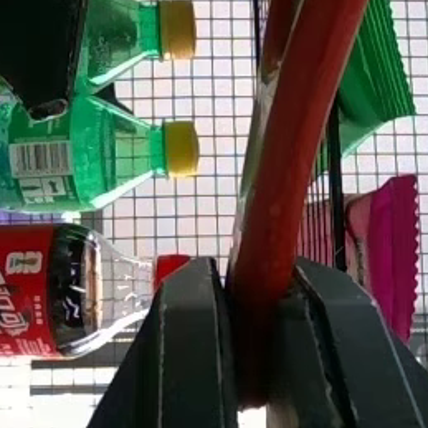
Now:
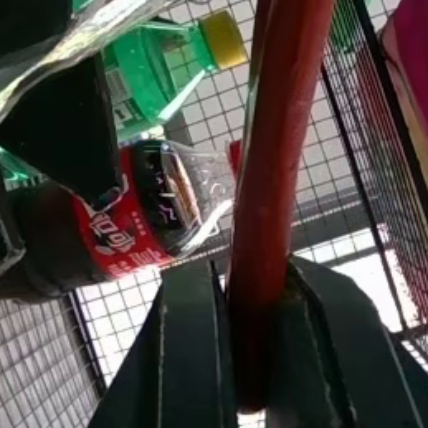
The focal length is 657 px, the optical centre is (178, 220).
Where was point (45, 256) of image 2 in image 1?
out of view
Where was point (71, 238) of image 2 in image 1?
out of view
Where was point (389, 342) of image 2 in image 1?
on the gripper
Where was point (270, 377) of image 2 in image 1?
on the gripper
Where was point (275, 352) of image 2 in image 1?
on the gripper
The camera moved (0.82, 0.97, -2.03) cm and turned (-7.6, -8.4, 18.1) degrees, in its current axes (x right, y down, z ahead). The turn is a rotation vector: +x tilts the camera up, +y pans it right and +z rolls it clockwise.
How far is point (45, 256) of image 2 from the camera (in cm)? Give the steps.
Same point in image 1: out of view, so can't triangulate
Estimated depth ≈ 33.2 cm
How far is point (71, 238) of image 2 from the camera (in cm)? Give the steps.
Same point in image 1: out of view, so can't triangulate
Estimated depth ≈ 32.7 cm
